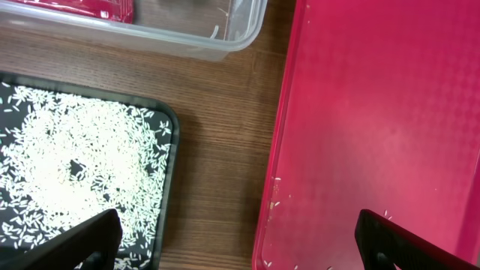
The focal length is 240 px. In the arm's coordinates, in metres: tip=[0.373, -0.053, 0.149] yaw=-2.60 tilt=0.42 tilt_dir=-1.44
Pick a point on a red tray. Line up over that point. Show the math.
Red tray: pixel (376, 145)
Spot straight below the gripper: (212, 157)
Gap right in the image ≈ 0.191 m
Gap up in the image ≈ 0.010 m
Image right, in the arm's axes = (cos(yaw), sin(yaw)) = (cos(-2.60), sin(-2.60)) = (-0.857, -0.516)
Image up, in the arm's axes = (-sin(yaw), cos(yaw)) = (0.516, -0.857)
Move = gap right × image right + gap up × image up = 0.191 × (-0.857, -0.516) + 0.010 × (0.516, -0.857) = (-0.159, -0.107) m
Target = tip + move = (0.373, -0.053) + (-0.159, -0.107) = (0.214, -0.160) m
Distance to move = √((-0.159)² + (-0.107)²) = 0.192 m
Already lined up (within 0.02 m)? 0.192 ≥ 0.02, so no
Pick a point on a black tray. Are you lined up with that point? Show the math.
Black tray: pixel (12, 79)
Spot straight below the gripper: (212, 157)
Gap right in the image ≈ -0.174 m
Gap up in the image ≈ 0.073 m
Image right, in the arm's axes = (cos(yaw), sin(yaw)) = (cos(-2.60), sin(-2.60)) = (-0.857, -0.516)
Image up, in the arm's axes = (-sin(yaw), cos(yaw)) = (0.516, -0.857)
Move = gap right × image right + gap up × image up = -0.174 × (-0.857, -0.516) + 0.073 × (0.516, -0.857) = (0.187, 0.027) m
Target = tip + move = (0.373, -0.053) + (0.187, 0.027) = (0.560, -0.026) m
Distance to move = √(0.187² + 0.027²) = 0.189 m
Lined up (within 0.02 m)? 0.189 ≥ 0.02, so no
